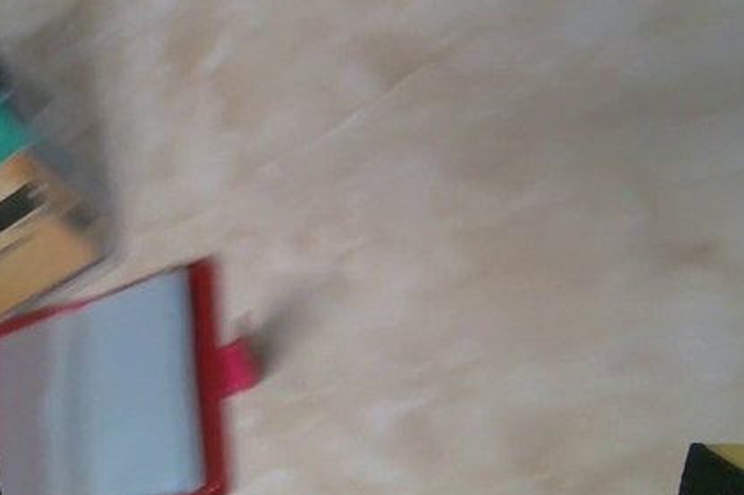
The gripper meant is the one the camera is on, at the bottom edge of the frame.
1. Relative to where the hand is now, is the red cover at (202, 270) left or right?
Left.
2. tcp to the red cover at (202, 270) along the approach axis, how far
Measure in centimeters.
21.2 centimeters.
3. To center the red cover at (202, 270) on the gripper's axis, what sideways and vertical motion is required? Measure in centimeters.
6.1 centimeters to the left and 9.1 centimeters down.
